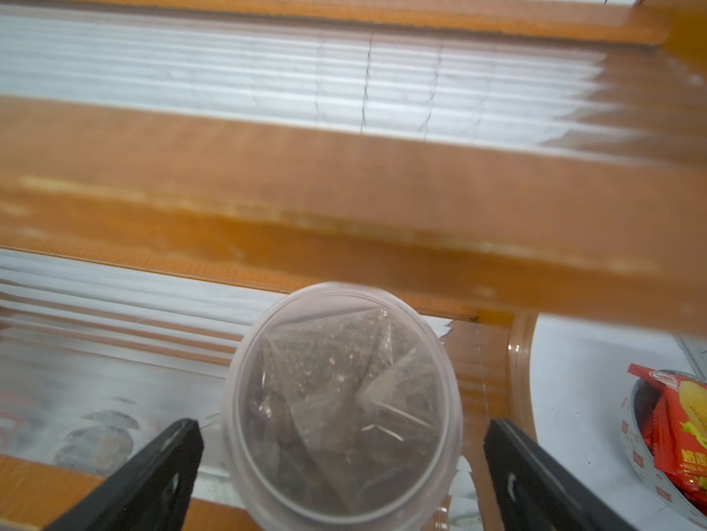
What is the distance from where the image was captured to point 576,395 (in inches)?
12.57

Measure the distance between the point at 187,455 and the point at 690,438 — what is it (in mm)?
342

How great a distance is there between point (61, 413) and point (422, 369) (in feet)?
1.224

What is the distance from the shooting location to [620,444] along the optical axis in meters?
0.294

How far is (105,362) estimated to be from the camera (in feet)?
1.036

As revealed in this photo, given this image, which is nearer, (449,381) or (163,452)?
(163,452)

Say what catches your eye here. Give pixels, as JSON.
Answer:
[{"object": "clear lidded cup", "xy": [344, 399]}]

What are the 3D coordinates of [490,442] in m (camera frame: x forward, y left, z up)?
(0.086, -0.039, -0.047)

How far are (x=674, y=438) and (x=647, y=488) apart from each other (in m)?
0.077

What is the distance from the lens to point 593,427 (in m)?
0.301

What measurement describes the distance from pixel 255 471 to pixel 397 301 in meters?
0.070

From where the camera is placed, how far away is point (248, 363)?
9.9cm

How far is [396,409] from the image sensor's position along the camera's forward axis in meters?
0.095

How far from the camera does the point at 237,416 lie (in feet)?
0.293

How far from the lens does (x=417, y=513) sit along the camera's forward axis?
0.274ft

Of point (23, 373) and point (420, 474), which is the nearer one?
point (420, 474)

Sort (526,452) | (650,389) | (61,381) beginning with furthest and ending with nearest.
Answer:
(61,381) → (650,389) → (526,452)

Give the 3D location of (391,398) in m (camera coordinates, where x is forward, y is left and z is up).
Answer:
(0.096, -0.012, -0.040)
